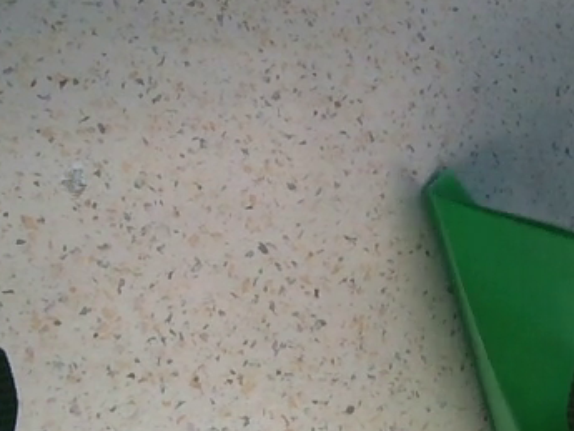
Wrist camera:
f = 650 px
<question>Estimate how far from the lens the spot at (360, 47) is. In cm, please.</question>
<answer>26.9 cm</answer>
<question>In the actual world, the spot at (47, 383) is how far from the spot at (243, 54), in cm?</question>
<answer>13.1 cm</answer>
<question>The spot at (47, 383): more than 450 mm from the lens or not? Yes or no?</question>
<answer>no</answer>
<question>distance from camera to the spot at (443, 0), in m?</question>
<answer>0.295 m</answer>
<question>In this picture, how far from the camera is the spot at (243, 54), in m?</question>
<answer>0.239 m</answer>
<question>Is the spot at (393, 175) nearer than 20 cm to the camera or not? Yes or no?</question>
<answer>no</answer>
